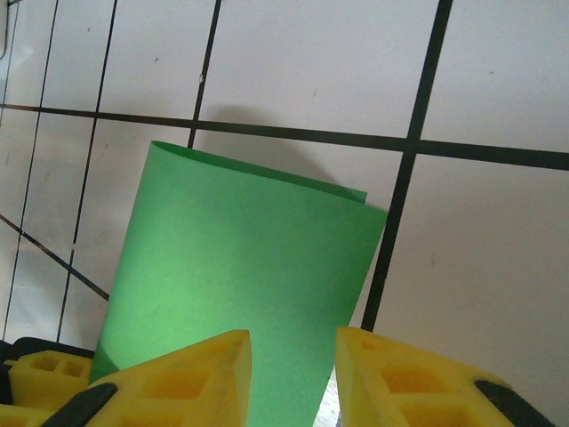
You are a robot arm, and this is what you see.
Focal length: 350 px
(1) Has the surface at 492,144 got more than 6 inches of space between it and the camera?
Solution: No.
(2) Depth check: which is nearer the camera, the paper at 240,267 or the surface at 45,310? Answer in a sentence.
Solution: Of the paper at 240,267 and the surface at 45,310, the lower depth value goes to the paper at 240,267.
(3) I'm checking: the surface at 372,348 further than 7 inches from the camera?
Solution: No.
